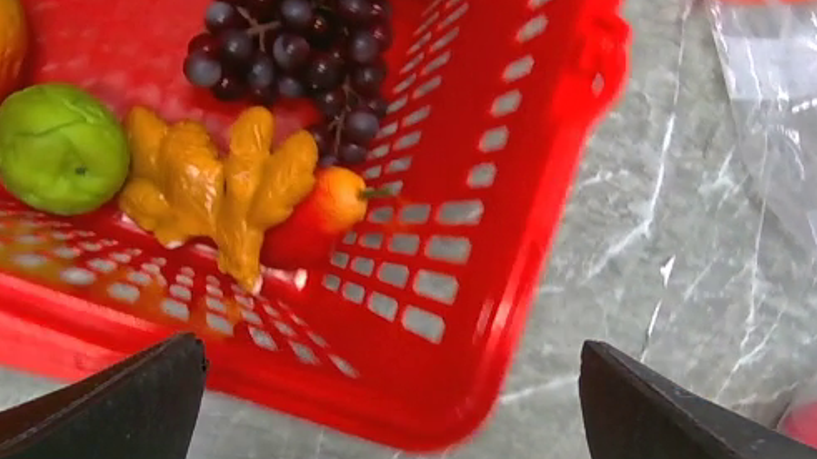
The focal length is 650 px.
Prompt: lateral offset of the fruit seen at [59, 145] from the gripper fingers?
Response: Best guess: 17.3 cm to the left.

